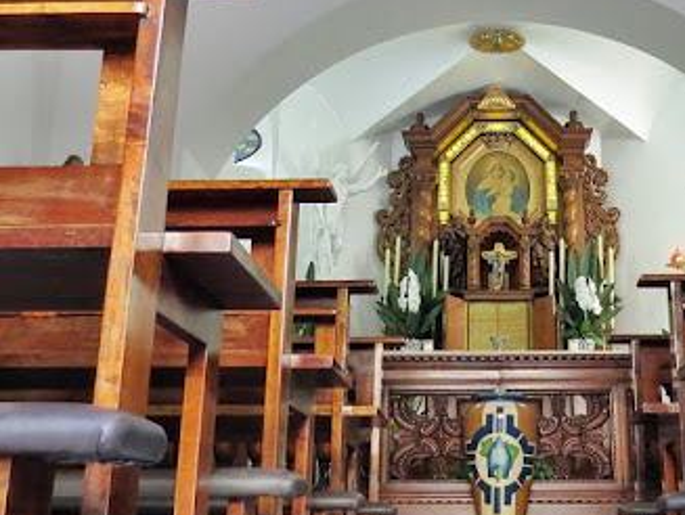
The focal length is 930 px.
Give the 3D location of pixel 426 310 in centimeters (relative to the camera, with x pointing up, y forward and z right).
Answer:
(-41, 712, 65)

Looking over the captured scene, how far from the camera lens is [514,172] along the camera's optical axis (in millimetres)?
8518

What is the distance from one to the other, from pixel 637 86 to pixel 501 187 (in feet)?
5.21

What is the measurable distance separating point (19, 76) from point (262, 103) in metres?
0.98

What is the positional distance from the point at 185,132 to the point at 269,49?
484mm

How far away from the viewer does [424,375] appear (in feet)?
15.5

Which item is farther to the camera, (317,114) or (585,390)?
(317,114)

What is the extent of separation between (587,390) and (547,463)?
41cm

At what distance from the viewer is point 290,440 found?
10.8ft

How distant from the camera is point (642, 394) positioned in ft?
11.2

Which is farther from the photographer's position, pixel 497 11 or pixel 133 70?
pixel 497 11

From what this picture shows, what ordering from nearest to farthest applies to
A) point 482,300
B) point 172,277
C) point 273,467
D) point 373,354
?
point 172,277 < point 273,467 < point 373,354 < point 482,300

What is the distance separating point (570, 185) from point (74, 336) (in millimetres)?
6830

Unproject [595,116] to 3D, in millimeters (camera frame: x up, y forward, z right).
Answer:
(1354, 8674, 2419)

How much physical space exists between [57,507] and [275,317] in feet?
2.06

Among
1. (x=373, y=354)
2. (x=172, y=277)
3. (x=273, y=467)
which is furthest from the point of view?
(x=373, y=354)

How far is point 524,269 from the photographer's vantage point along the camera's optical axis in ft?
26.1

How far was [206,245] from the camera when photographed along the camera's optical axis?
139 centimetres

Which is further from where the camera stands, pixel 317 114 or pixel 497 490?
pixel 317 114

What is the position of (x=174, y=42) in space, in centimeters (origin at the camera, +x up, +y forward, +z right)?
(34, 151, -26)

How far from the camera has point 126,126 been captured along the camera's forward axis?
141 centimetres

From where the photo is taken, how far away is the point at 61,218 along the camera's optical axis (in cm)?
136

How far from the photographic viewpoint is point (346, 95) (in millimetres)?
8606
